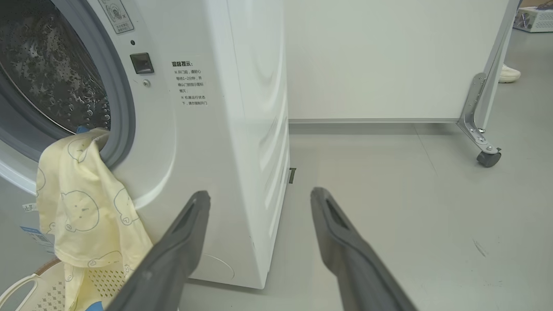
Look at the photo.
**Question:** Need to know how much deeper the spot at (475, 199) is than the spot at (237, 119). (Unit: centimeters) Round it. Reply in plain English.
**Answer:** 37 cm farther.

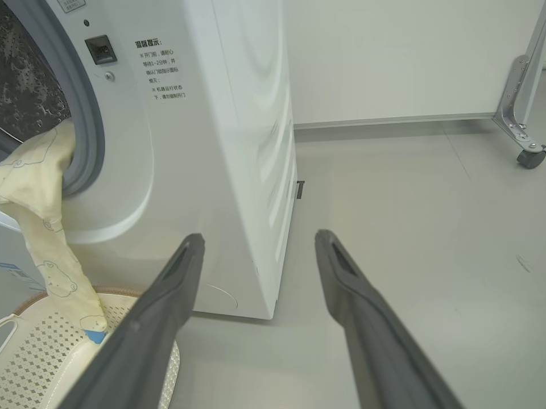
**Question:** Need to know how much deeper the spot at (474, 271) is than the spot at (209, 100). (Unit: centimeters) Round it. Reply in plain English.
**Answer:** 30 cm farther.

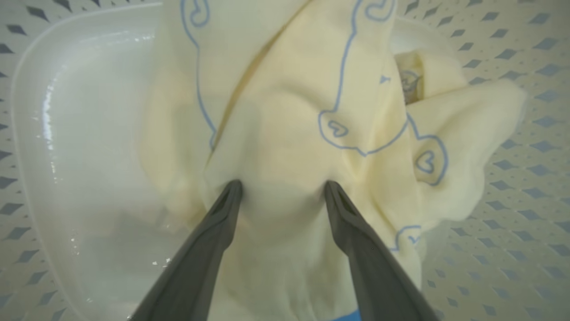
**Question:** Need to know how much deeper the spot at (491, 64) is than the spot at (83, 296). (Unit: centimeters) Round it. Reply in plain English.
**Answer:** 5 cm farther.

